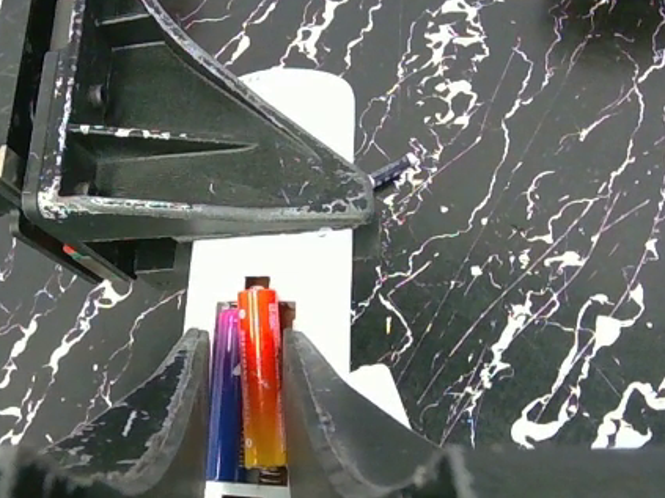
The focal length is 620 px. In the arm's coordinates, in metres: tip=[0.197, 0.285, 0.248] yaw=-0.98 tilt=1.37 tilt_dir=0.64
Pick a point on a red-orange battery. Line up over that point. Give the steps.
Red-orange battery: at (258, 302)
Going straight down, the gripper lands at: (250, 350)
Offset right in the image ≈ 0.003 m
Offset up in the image ≈ 0.013 m
Image right, in the arm's axes = (cos(yaw), sin(yaw)) = (cos(-0.98), sin(-0.98)) = (0.557, -0.830)
Image up, in the arm's axes = (-sin(yaw), cos(yaw)) = (0.830, 0.557)
Move = offset right × image right + offset up × image up = 0.003 × (0.557, -0.830) + 0.013 × (0.830, 0.557) = (0.012, 0.005) m
Goal = tip + move = (0.197, 0.285) + (0.012, 0.005) = (0.209, 0.290) m
Length of the move = √(0.012² + 0.005²) = 0.013 m
Lined up before the move (within 0.02 m)? 0.013 < 0.02, so yes
